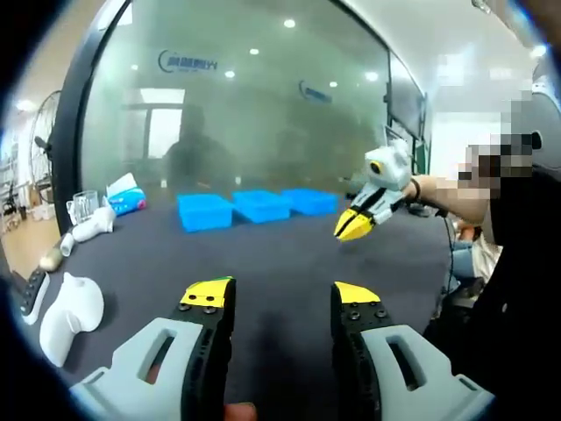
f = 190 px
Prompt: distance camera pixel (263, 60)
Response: 0.621 meters

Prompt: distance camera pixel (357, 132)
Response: 1.074 meters

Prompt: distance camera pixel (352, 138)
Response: 1.059 meters

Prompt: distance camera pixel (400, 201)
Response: 0.274 meters

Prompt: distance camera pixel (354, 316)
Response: 0.069 meters

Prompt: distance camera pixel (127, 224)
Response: 0.348 meters

